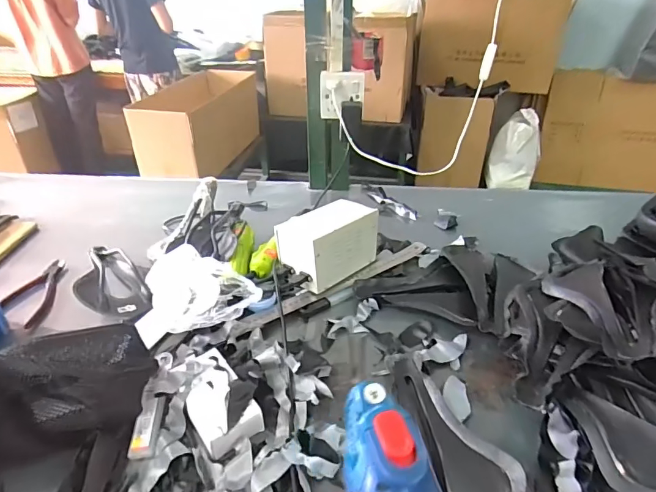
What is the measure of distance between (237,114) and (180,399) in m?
2.229

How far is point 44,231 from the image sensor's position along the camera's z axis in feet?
2.947

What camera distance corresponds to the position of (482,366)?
1.923ft

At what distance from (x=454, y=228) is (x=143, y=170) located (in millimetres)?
1718

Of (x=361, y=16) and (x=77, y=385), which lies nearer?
(x=77, y=385)

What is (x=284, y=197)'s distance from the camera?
3.374 feet

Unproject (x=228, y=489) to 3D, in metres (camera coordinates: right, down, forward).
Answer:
(-0.096, 0.236, 0.415)

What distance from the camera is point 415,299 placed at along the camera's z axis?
68.2cm

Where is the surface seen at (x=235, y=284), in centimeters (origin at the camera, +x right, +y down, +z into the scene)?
(-13.2, 5.5, 61.5)

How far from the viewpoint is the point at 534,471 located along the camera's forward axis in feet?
1.487

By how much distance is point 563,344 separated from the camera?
20.46 inches

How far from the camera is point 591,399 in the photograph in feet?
1.522

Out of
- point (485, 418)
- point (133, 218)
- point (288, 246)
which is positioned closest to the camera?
point (485, 418)

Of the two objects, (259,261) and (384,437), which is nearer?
(384,437)

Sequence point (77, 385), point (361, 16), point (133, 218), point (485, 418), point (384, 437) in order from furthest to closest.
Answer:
1. point (361, 16)
2. point (133, 218)
3. point (485, 418)
4. point (77, 385)
5. point (384, 437)

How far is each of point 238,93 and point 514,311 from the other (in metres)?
2.201

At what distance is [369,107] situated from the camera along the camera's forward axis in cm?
279.2

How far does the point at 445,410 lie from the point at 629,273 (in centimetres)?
27.9

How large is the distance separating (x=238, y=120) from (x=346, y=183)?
1.675 m

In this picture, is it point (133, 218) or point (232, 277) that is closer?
point (232, 277)

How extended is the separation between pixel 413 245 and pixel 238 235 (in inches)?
12.54

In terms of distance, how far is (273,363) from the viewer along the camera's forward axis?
55.6 centimetres

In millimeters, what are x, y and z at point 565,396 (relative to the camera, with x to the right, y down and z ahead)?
(265, 168, 479)
